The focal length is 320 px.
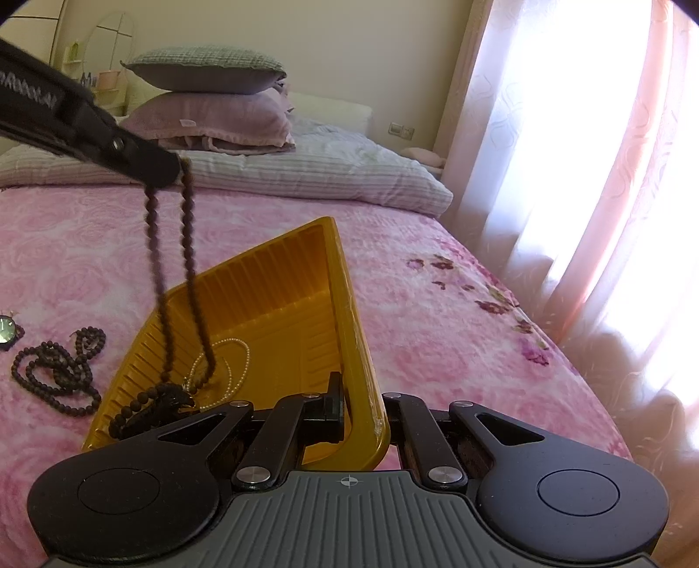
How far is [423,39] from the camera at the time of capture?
1578 millimetres

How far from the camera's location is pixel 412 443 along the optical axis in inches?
2.76

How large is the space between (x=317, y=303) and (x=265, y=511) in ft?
0.793

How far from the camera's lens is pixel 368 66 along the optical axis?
5.503ft

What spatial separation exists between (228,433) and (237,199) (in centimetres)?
72.2

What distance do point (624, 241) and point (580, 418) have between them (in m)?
0.717

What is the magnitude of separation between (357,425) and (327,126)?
1411 millimetres

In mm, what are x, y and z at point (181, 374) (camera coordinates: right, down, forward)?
(-159, 69, 273)

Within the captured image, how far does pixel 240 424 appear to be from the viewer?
0.077m

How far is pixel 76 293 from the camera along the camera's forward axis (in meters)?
0.326

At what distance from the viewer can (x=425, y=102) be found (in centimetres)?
186.8

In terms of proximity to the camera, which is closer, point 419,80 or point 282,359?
point 282,359

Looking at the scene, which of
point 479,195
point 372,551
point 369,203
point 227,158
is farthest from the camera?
point 479,195

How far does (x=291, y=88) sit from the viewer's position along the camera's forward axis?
5.550 ft

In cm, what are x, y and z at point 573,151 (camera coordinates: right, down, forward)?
(84.3, -56.1, 92.0)

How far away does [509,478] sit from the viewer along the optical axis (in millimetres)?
53

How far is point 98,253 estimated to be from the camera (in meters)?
0.409

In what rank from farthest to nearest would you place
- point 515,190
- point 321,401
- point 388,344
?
point 515,190 > point 388,344 > point 321,401

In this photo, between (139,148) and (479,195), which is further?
(479,195)

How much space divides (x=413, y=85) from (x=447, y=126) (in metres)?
0.373

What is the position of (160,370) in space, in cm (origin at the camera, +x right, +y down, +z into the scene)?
(-16.6, 6.1, 24.8)

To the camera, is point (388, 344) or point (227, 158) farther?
point (227, 158)

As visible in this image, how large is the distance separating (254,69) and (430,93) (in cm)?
166.7
